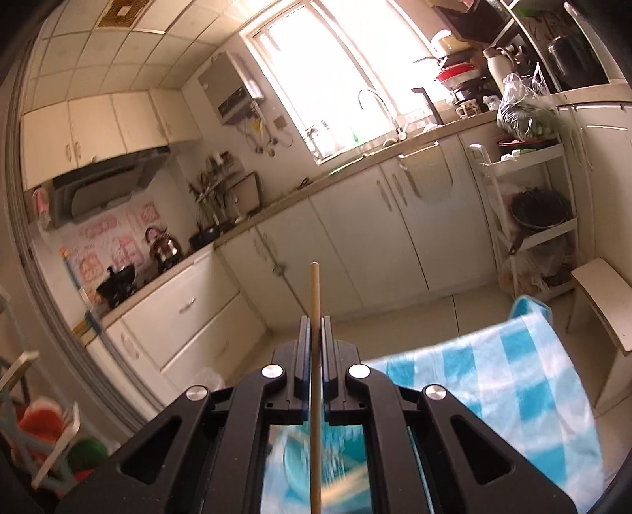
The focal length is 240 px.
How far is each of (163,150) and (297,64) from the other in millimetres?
1128

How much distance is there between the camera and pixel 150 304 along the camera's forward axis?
1014 millimetres

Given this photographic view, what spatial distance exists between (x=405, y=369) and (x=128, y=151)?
184.2 cm

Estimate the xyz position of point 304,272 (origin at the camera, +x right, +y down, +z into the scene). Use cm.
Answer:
(-6.3, 3.8, 132.7)

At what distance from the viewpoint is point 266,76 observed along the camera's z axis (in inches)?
52.57

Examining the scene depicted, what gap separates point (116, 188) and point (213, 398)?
1.89 metres

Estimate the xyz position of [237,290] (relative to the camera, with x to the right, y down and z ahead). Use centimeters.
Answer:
(-52.4, 16.5, 156.0)

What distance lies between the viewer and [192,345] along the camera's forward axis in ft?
3.80

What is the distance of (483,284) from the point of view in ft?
3.26

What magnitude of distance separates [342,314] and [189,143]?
5.919ft

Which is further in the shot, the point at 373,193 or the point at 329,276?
the point at 329,276

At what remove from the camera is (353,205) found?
1060 millimetres

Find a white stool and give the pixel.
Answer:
(604,297)

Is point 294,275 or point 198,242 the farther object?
point 198,242

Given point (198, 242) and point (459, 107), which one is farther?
point (198, 242)

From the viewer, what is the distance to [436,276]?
3.508 ft

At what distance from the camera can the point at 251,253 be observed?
140.0 centimetres

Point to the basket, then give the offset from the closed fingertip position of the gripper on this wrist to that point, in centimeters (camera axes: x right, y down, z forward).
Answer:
(300, 463), offset (-2.6, 27.5, 16.0)

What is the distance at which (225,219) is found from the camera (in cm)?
181.8

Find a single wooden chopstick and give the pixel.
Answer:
(315, 285)
